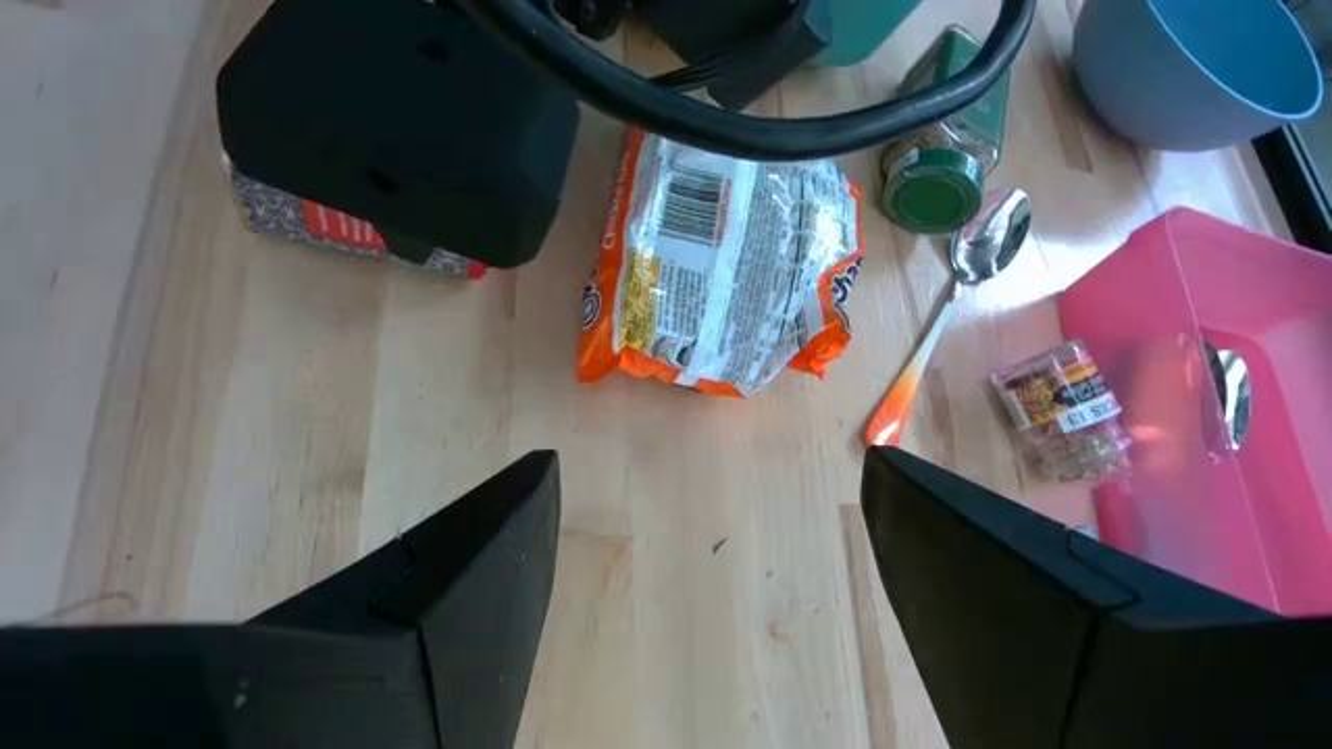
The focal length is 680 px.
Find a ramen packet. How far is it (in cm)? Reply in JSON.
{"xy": [729, 259], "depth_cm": 25.5}
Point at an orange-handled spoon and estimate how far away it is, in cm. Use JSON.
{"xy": [987, 240], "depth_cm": 33.1}
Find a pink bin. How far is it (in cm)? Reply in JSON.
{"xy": [1214, 510], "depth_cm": 27.0}
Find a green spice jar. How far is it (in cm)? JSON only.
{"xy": [941, 159], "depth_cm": 31.0}
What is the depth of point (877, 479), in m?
0.113
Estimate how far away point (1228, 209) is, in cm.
45.9
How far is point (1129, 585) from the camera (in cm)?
6.5
